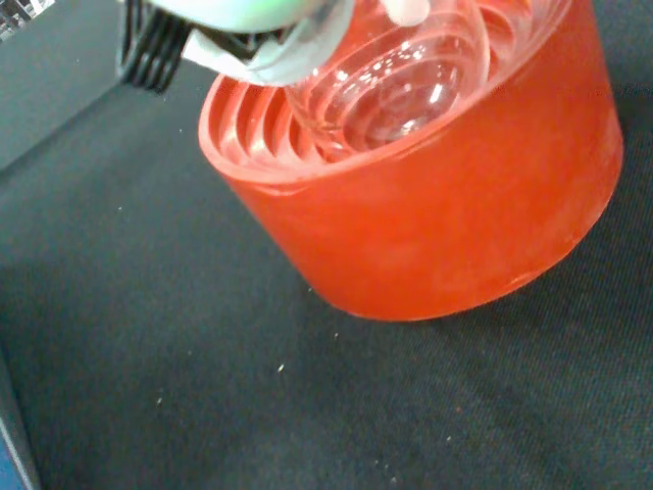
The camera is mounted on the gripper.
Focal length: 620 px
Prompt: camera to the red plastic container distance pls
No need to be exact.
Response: ~12cm

